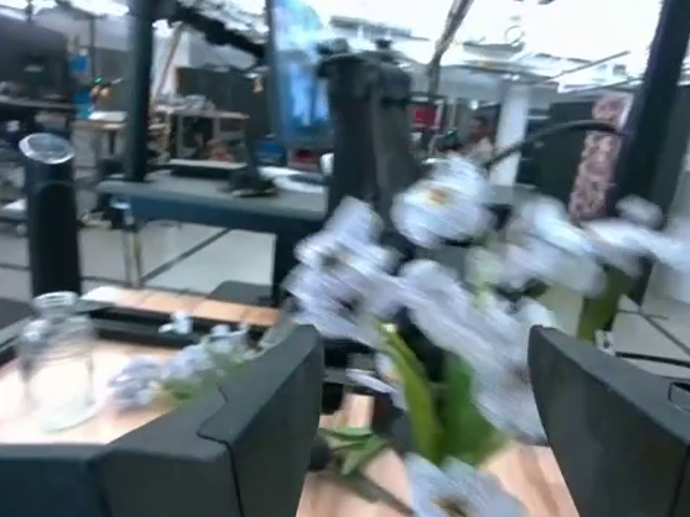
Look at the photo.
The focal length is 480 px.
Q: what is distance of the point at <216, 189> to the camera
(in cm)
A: The point at <216, 189> sits about 103.9 cm away.
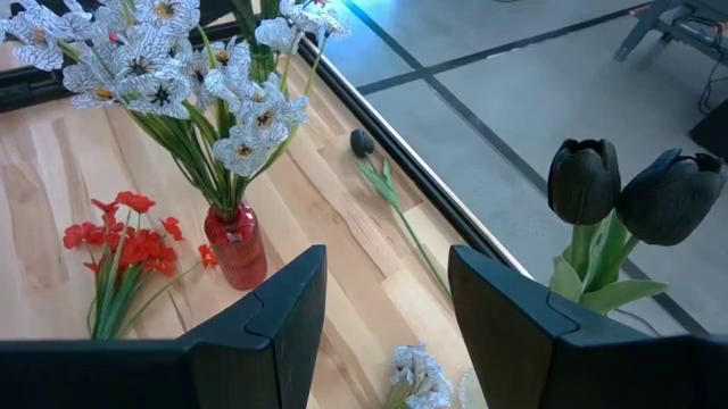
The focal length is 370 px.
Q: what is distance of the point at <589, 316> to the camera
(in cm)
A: The point at <589, 316> sits about 6.5 cm away.
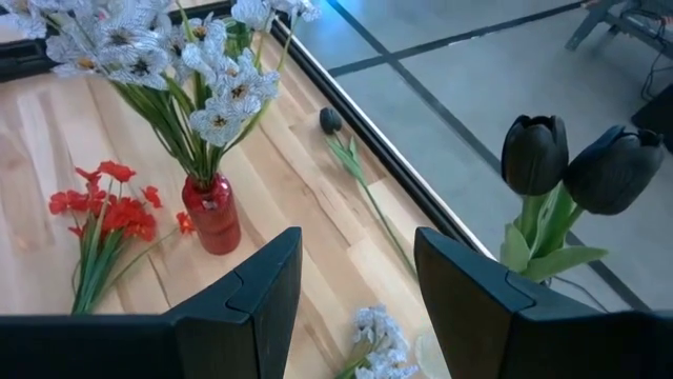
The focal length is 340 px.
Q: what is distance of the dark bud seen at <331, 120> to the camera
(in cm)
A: The dark bud seen at <331, 120> sits about 55.9 cm away.
